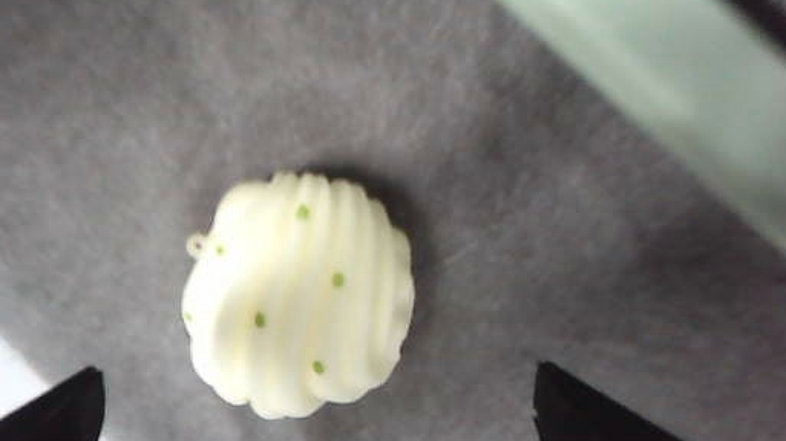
The camera sees the ridged bun at a depth of 0.15 meters.
The distance from the camera to the grey table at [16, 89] is 0.18 meters.
A string stretched from the grey table to the ridged bun at [299, 293] would measure 0.10 meters.
A gripper closing on the ridged bun needs an opening of about 0.05 meters.
